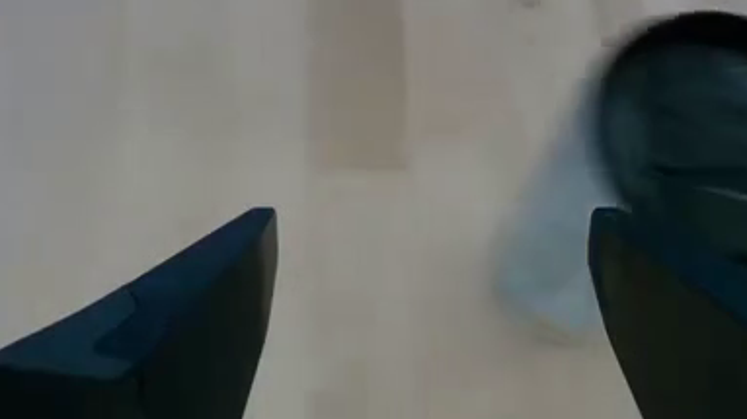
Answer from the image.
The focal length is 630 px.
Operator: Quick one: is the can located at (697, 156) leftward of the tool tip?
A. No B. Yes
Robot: A
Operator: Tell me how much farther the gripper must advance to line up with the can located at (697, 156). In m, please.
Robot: 0.014 m
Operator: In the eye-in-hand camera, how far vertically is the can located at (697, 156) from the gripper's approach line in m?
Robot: 0.009 m up
